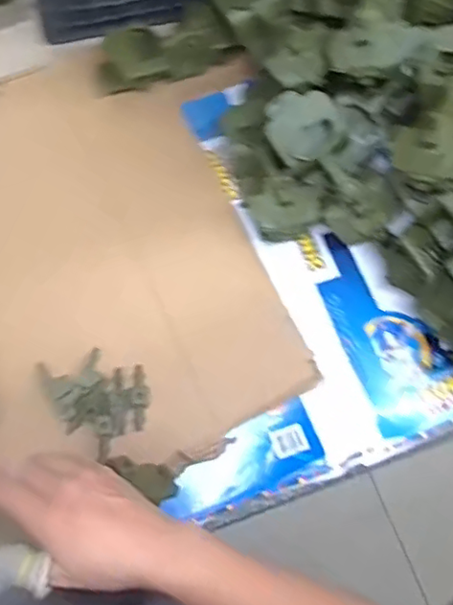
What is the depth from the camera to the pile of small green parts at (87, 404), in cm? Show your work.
Opposite edges: (43, 390), (150, 391)
Real span parallel to the image plane ≈ 11.5 cm
Span in the image = √((150 − 43)² + (391 − 390)²) = 107 px
Focal length ≈ 600 px
Distance from the camera = focal length × real span / span in the image = 600 × 11.5 / 107 = 64.5 cm
